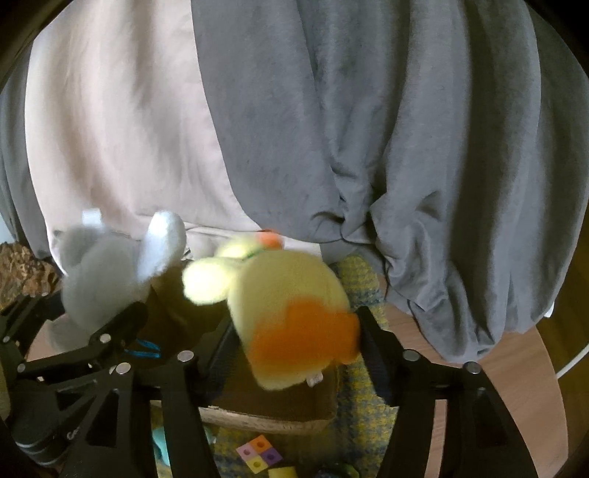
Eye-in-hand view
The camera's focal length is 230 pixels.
Query: I'm trying to figure out if the spot at pixel (141, 104) or the yellow-blue woven mat at (363, 283) is closer to the camera. Which?
Result: spot at pixel (141, 104)
Query: I'm trying to figure out if the spot at pixel (452, 370) or the spot at pixel (350, 337) is closer to the camera. Which?
Result: spot at pixel (452, 370)
Query: I'm trying to figure out if the yellow plush duck at (287, 294) or the spot at pixel (163, 184) is closer to the camera. Which?
Result: yellow plush duck at (287, 294)
Query: I'm trying to figure out if the spot at pixel (266, 69) or the spot at pixel (318, 295) is closer to the camera. Which?
Result: spot at pixel (318, 295)
Query: Quick one: depth of the spot at pixel (261, 434) in mm? Number only.
Result: 209
